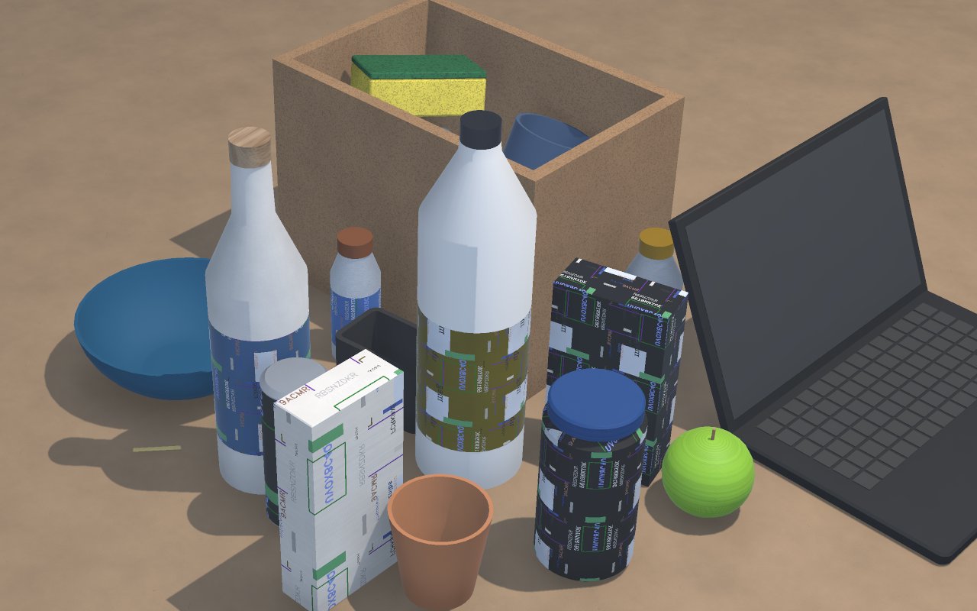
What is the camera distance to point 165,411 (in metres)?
1.407

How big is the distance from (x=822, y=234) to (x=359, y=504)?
0.510 m

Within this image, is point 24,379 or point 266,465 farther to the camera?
point 24,379

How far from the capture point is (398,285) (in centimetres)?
147.8

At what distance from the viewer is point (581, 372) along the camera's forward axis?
4.004 ft

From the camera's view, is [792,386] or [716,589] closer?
[716,589]

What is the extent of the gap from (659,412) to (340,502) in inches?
10.96

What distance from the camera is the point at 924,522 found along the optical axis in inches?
51.45

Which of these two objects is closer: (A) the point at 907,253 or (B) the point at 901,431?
(B) the point at 901,431

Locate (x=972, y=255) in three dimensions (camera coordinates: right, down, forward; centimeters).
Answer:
(47.8, -4.9, 165.1)

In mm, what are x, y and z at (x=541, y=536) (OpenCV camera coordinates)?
(40, 173, 1251)

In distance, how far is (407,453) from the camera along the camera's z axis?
1373mm

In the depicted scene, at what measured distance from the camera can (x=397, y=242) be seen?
4.772 feet

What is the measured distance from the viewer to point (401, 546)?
1194mm

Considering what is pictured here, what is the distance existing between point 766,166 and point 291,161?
423 mm

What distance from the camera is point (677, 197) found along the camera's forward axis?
67.84 inches

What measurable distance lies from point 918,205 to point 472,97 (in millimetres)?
523

